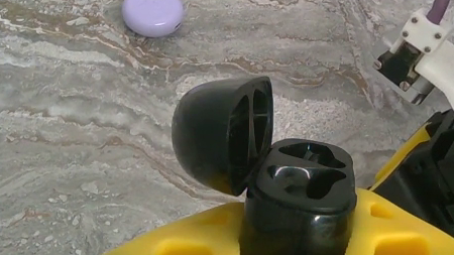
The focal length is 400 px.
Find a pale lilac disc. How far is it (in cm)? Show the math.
Location: (151, 8)
Edges: (122, 11), (184, 11)
Apparent size = 184 - 122 = 62 px
Real size ≈ 4.8 cm
Distance = focal length × real size / apparent size = 400 × 4.8 / 62 = 31.0 cm
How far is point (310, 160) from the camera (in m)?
0.09
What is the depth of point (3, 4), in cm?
31.2
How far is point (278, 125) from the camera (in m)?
0.31
